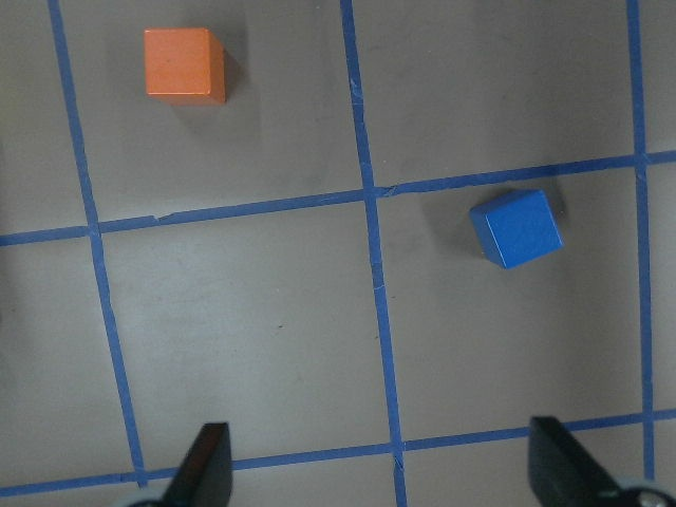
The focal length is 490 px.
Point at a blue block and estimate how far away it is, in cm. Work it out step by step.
Location: (514, 226)
Endpoints: (481, 242), (552, 213)
Size in pixels = √((552 - 481)² + (242 - 213)²) = 77 px
Physical size ≈ 5.9 cm
Distance = focal length × physical size / size in pixels = 490 × 5.9 / 77 = 37.5 cm
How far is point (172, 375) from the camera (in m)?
0.454
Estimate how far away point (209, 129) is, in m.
0.422
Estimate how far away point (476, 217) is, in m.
0.409
